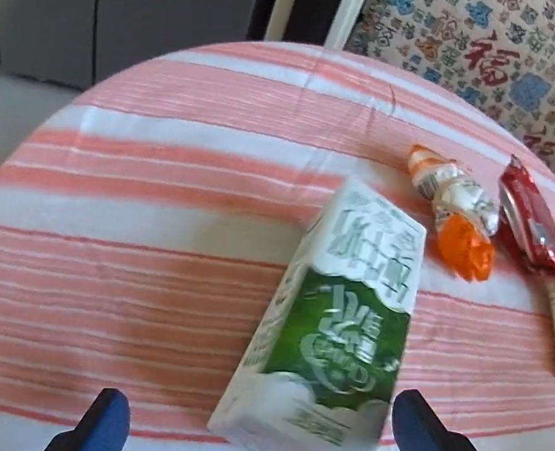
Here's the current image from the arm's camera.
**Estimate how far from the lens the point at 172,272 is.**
about 0.170 m

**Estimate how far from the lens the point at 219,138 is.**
about 0.243 m

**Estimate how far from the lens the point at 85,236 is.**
about 0.169 m

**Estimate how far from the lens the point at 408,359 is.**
about 0.176 m

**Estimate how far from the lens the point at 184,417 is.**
about 0.130 m

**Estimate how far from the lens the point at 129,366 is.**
about 0.136 m

